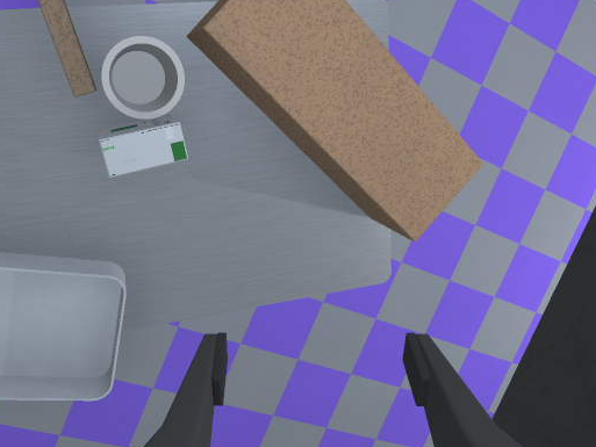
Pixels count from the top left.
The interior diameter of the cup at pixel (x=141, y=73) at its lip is 43 millimetres.
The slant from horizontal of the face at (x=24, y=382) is 89°.
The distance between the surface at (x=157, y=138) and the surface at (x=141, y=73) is 83 millimetres.
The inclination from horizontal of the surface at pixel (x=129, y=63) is 0°.
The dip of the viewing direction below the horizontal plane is 65°.
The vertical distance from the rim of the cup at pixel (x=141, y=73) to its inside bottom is 58 millimetres.
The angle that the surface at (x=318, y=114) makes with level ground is 0°.
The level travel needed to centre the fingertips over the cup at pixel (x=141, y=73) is 62 millimetres.
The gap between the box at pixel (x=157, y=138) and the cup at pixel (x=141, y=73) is 5 millimetres.
